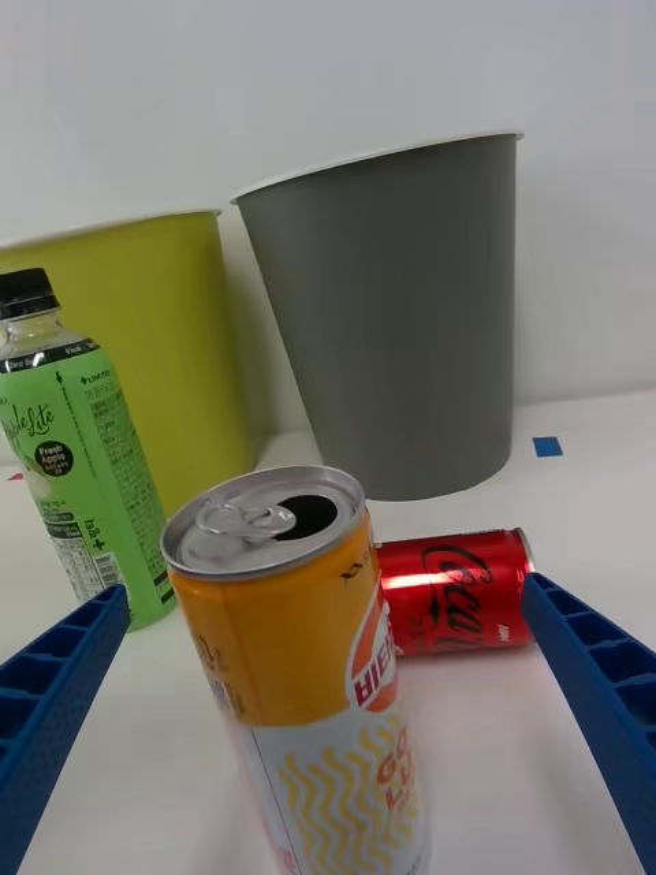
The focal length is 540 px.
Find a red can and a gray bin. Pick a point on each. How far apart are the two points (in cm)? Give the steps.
Red can: pixel (453, 591), depth ≈ 23.1 cm
Gray bin: pixel (398, 313), depth ≈ 33.9 cm
Offset across the image ≈ 14.5 cm
Depth offset = 33.9 - 23.1 = 10.8 cm
Distance = sqrt(offset across the image^2 + depth offset^2) = sqrt(14.5^2 + 10.8^2) = 18.1 cm
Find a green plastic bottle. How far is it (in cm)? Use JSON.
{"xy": [77, 460], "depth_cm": 27.5}
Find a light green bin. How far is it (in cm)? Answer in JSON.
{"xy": [151, 341], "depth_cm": 38.9}
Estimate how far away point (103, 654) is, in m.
0.131
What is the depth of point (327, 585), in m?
0.119
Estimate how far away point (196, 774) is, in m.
0.219
